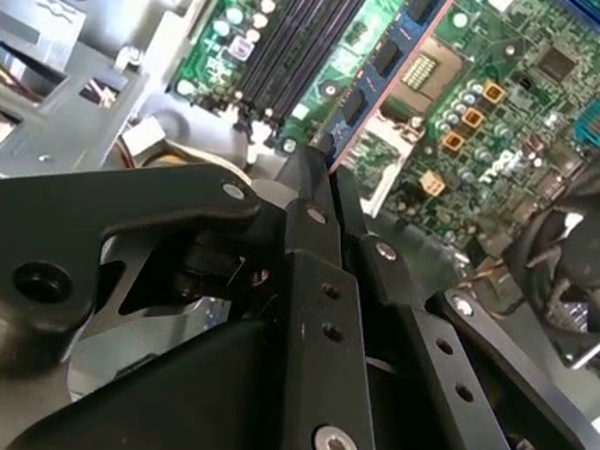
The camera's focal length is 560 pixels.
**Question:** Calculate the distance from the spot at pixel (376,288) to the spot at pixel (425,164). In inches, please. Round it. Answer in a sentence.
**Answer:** The estimated distance from the spot at pixel (425,164) to the spot at pixel (376,288) is 10 inches.

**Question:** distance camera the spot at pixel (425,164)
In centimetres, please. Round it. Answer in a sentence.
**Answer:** In this image, the depth of the spot at pixel (425,164) is roughly 36 centimetres.

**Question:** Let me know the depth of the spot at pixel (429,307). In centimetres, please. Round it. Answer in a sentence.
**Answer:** The camera is separated from the spot at pixel (429,307) by 12 centimetres.

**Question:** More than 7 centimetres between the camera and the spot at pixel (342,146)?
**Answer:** Yes

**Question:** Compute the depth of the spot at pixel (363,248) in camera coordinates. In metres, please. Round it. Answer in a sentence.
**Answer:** In camera coordinates, the spot at pixel (363,248) has a depth of 0.12 metres.

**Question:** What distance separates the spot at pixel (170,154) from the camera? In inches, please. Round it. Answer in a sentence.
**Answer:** In camera coordinates, the spot at pixel (170,154) has a depth of 13 inches.

